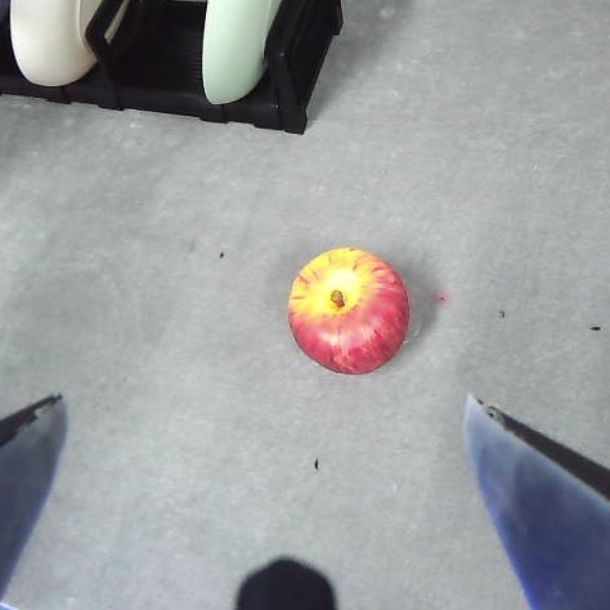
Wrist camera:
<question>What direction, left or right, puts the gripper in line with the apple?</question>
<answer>Right.</answer>
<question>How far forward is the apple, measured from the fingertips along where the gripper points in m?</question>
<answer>0.191 m.</answer>
